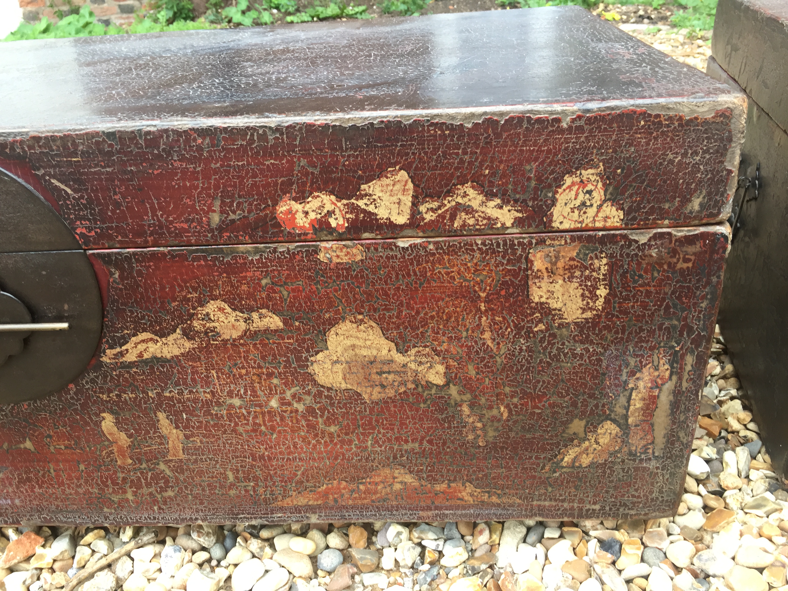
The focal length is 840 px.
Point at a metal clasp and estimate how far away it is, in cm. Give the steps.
Position in the image: (744, 199)
Edge pixels: (730, 242), (759, 162)
Size in the image = √((759 − 730)² + (242 − 162)²) = 85 px
True size ≈ 6.5 cm
Distance from the camera = focal length × true size ÷ size in the image = 840 × 6.5 ÷ 85 = 64.2 cm
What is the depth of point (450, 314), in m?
0.470
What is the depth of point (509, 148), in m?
0.428
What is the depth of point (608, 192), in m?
0.435
